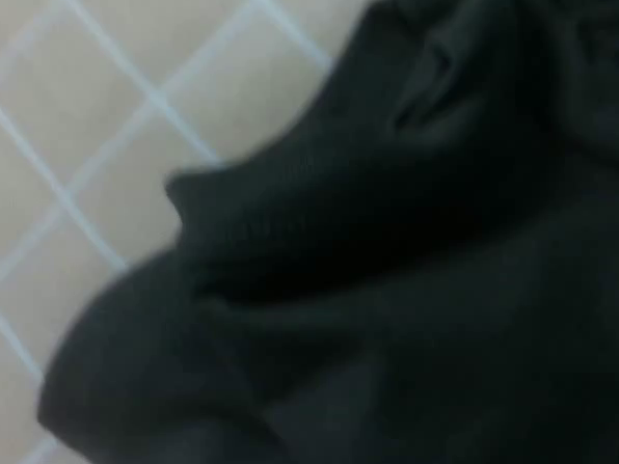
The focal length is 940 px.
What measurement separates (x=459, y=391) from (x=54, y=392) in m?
0.12

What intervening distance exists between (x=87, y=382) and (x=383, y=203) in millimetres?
95

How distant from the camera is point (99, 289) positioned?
277mm

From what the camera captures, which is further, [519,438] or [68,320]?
[68,320]

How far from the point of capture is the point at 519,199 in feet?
0.72

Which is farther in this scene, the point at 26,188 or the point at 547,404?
the point at 26,188

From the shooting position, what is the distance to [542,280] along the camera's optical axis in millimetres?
212

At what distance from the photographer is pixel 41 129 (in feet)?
0.97

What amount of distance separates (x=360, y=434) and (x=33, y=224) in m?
0.13

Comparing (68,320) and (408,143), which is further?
(68,320)

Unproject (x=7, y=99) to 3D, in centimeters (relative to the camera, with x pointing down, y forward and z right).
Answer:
(-4.2, 30.3, -9.5)

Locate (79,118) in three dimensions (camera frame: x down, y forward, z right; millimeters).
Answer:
(-34, 290, -70)

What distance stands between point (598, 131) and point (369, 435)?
87 mm

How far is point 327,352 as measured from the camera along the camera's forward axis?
0.741 ft

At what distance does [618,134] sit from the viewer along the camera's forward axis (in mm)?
209

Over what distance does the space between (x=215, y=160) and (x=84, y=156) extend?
4.6cm

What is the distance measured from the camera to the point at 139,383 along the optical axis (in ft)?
0.80

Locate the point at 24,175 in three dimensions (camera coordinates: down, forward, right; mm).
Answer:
(-17, 296, -88)

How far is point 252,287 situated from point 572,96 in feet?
0.29

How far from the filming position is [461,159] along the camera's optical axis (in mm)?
218

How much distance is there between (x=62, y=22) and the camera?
29.8 cm
